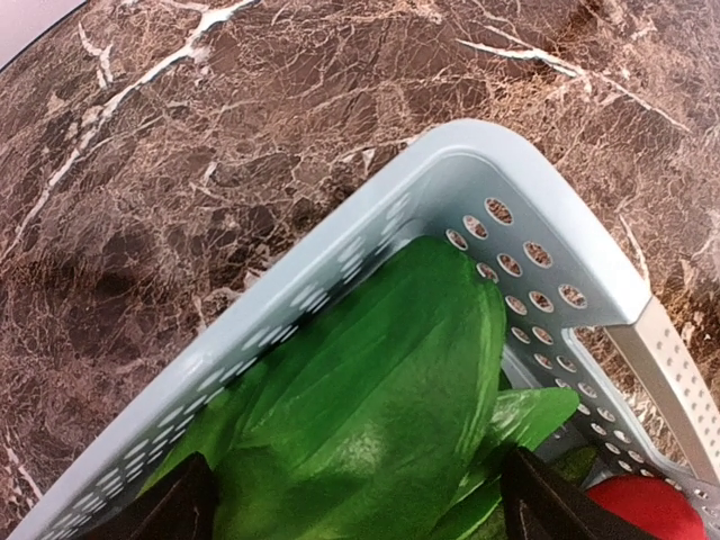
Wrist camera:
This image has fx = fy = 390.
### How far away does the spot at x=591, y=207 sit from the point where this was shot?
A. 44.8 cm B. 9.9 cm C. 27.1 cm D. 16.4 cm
D

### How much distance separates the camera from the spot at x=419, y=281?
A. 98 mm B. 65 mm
A

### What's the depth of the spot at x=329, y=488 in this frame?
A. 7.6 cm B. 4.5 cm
A

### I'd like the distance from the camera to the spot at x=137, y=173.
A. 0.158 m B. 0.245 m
A

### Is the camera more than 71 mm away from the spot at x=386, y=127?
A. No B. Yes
B

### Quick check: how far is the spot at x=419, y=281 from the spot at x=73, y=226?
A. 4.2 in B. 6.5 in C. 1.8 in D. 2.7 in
B

